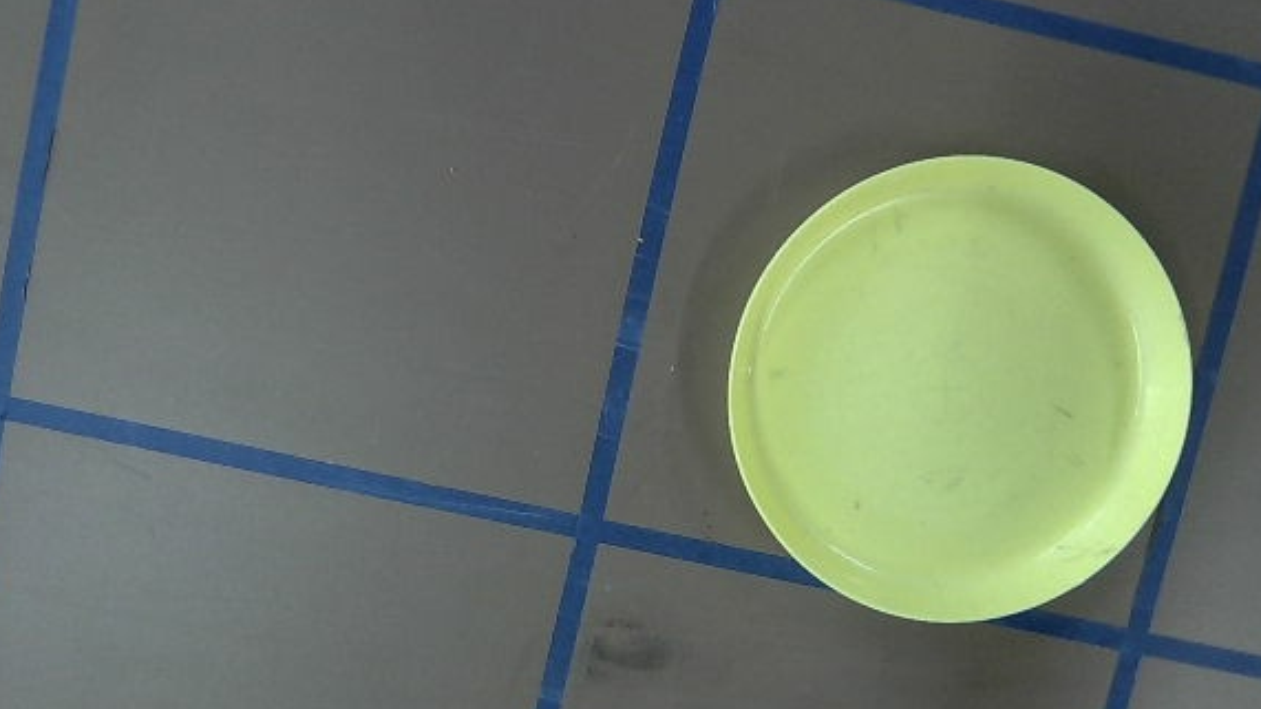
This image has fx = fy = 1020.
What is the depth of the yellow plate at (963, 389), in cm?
40.7
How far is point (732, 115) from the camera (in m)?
0.40
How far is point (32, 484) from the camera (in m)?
0.41
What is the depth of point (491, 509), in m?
0.42
